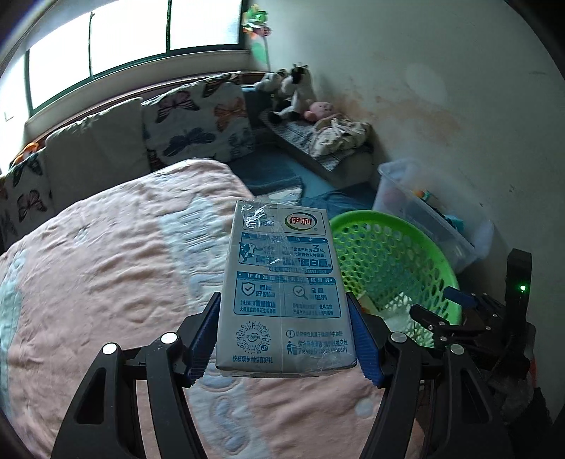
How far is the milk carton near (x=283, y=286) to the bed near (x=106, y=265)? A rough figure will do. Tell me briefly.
Estimated: 306 mm.
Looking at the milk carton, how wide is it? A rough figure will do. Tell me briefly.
About 63 mm, judging by the image.
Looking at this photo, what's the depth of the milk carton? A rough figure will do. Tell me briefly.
About 107 mm from the camera.
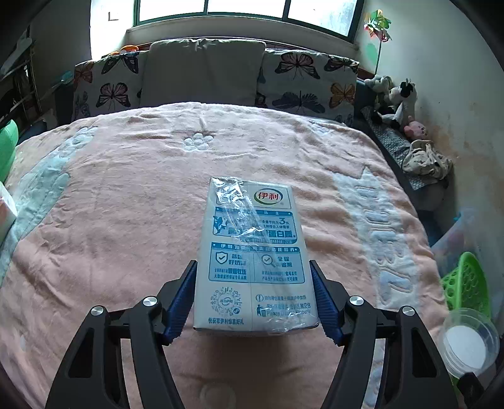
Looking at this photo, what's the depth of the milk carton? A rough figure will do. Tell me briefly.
About 111 mm from the camera.
